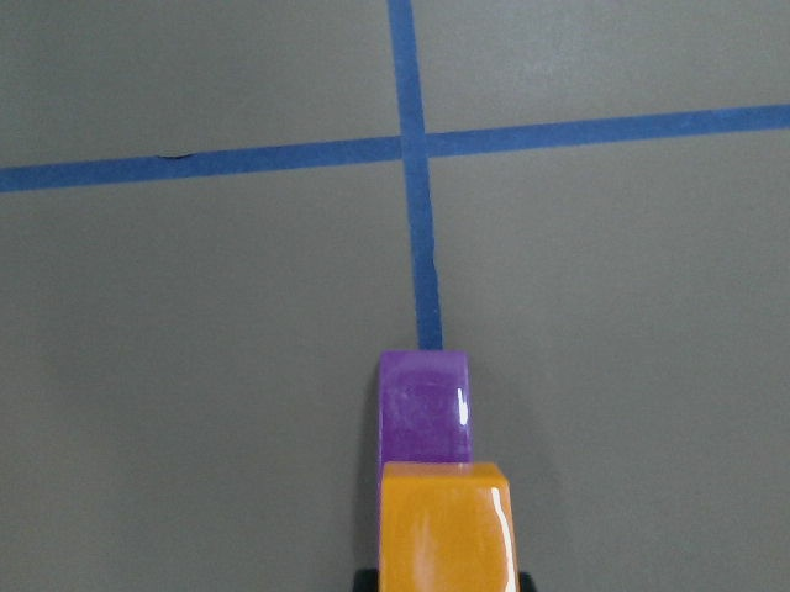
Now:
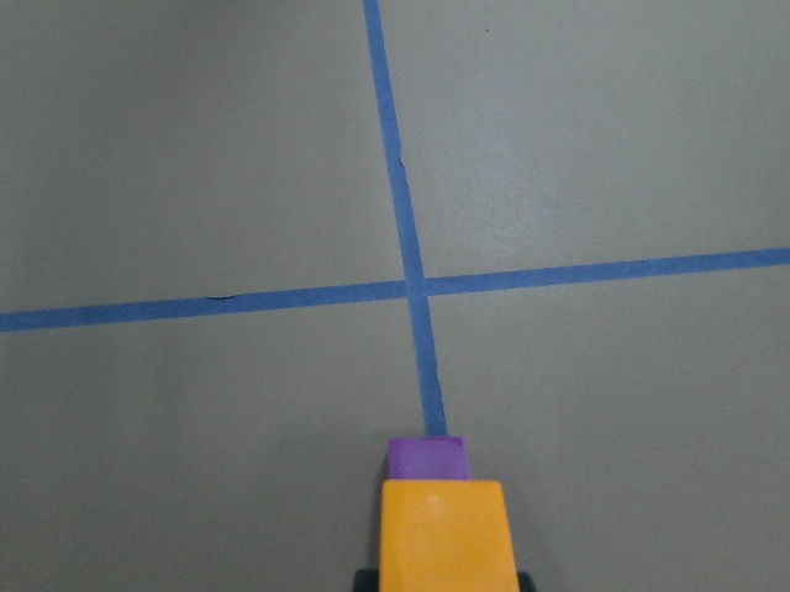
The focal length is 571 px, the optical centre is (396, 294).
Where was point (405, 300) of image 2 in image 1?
[400, 163]
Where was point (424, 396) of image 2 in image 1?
[417, 285]
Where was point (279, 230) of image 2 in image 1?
[241, 62]
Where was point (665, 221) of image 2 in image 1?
[751, 53]
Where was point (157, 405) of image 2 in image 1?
[113, 289]
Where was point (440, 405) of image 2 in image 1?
[435, 296]
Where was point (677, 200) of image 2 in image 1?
[773, 21]
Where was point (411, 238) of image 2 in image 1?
[411, 76]
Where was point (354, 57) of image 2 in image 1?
out of view
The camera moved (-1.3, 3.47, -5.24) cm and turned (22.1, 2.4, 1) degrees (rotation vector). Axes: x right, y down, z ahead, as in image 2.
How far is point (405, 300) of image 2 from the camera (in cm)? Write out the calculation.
Match in image 1: (400, 163)
Lens distortion: small
With the camera's turn undone = (400, 163) rotated by (-22.1, -2.4, -1) degrees = (376, 386)
Disparity in y = 386 - 300 = 86 px
Pixels from centre = 386 - 294 = 92 px
Depth = (focal length * move down - pixels from centre * move ahead) / disparity = (571 * 3.47 - 92 * (-5.24)) / 86 = (1981.37 - (-482.08)) / 86 = 2463.45 / 86 = 28.6 cm
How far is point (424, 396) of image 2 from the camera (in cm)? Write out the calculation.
Match in image 1: (417, 285)
Lens distortion: small
With the camera's turn undone = (417, 285) rotated by (-22.1, -2.4, -1) degrees = (395, 515)
Disparity in y = 515 - 396 = 119 px
Pixels from centre = 515 - 294 = 221 px
Depth = (focal length * move down - pixels from centre * move ahead) / disparity = (571 * 3.47 - 221 * (-5.24)) / 119 = (1981.37 - (-1158.04)) / 119 = 3139.41 / 119 = 26.4 cm
